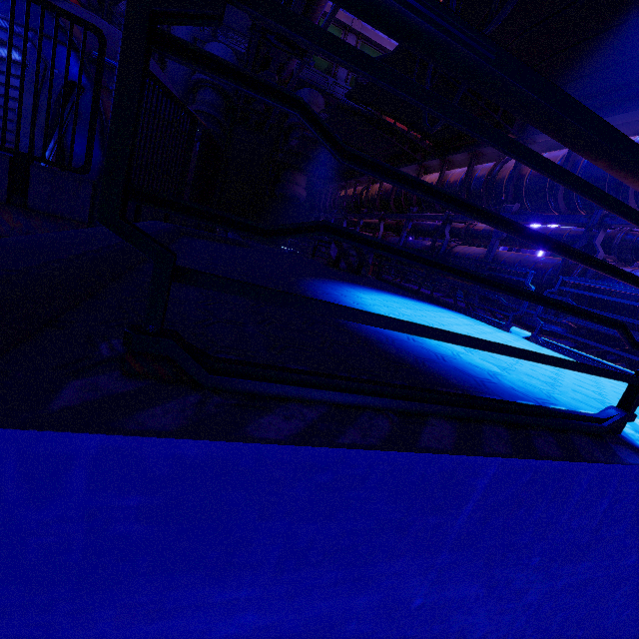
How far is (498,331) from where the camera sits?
5852 mm

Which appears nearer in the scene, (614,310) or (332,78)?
(614,310)

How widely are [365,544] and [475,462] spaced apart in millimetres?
478

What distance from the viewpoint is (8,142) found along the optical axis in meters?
7.88

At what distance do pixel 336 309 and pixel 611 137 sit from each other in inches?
46.9

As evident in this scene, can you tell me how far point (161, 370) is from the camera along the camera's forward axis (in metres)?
0.99

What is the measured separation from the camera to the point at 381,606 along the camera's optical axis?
4.05 feet

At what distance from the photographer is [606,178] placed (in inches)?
283

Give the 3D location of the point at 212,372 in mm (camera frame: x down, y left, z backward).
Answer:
(172, 346, -1030)

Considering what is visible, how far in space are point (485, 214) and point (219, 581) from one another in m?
1.50

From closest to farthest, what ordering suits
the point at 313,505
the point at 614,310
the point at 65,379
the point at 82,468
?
1. the point at 82,468
2. the point at 65,379
3. the point at 313,505
4. the point at 614,310

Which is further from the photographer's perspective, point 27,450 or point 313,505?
point 313,505

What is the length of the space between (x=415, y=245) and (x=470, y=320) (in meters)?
7.91

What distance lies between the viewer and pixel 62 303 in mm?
1286

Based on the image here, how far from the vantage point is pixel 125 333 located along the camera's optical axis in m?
0.92

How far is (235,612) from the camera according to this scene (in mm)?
1008

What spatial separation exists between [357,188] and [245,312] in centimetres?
2051

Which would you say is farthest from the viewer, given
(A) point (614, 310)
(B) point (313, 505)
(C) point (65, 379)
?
(A) point (614, 310)

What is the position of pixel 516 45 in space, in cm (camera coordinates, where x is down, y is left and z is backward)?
(-571, -411, -666)

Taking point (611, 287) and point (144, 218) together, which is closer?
point (611, 287)

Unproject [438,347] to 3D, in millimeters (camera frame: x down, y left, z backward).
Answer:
(248, -1041, -2787)

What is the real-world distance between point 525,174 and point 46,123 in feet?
35.2

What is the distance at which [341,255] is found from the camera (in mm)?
10781
